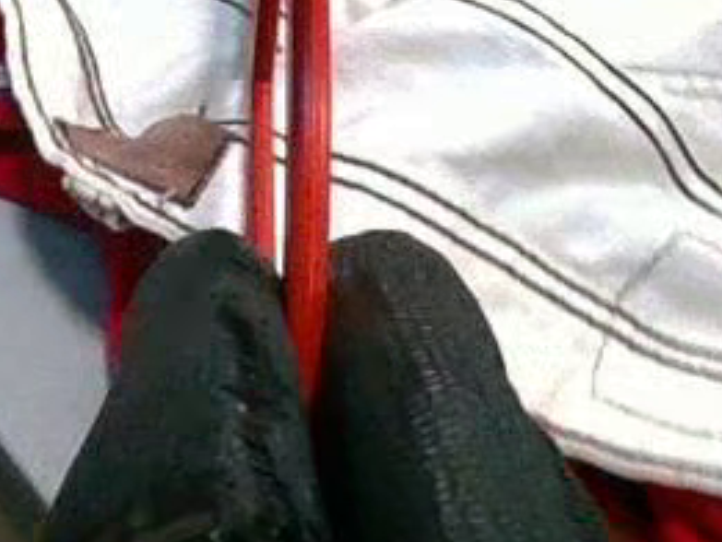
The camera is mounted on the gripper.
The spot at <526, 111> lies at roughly 0.222 meters from the camera.
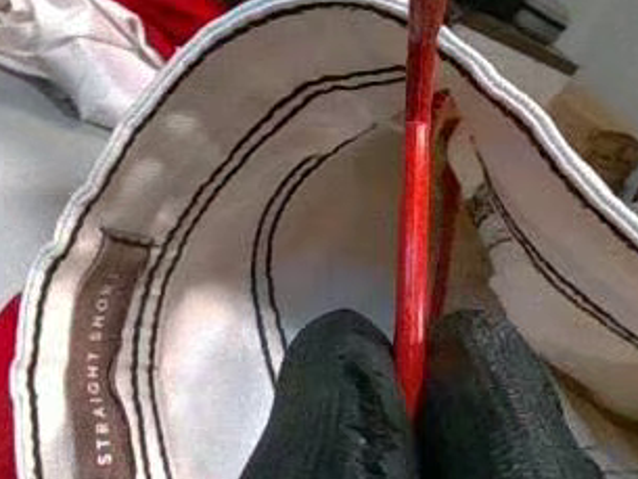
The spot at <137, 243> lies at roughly 0.160 meters from the camera.
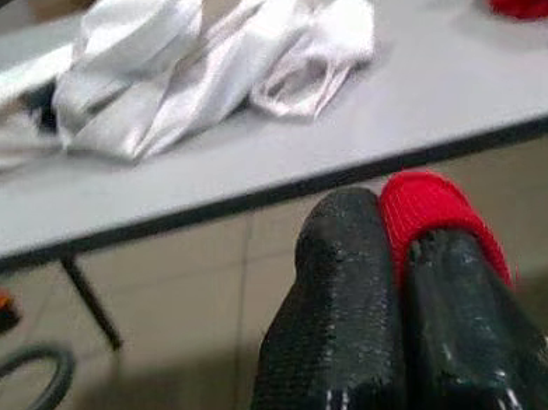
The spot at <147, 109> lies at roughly 0.417 meters from the camera.
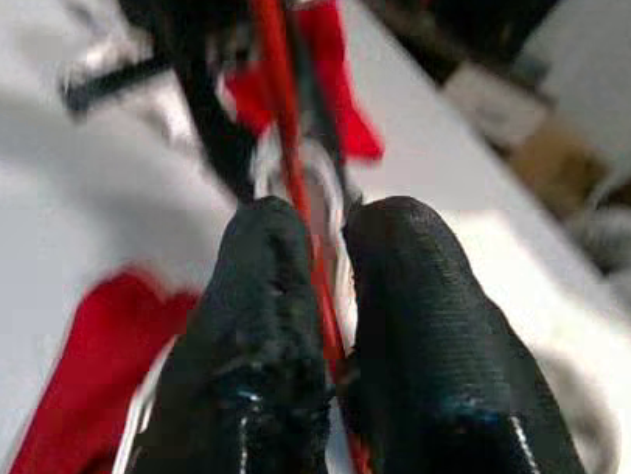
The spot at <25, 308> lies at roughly 0.264 meters from the camera.
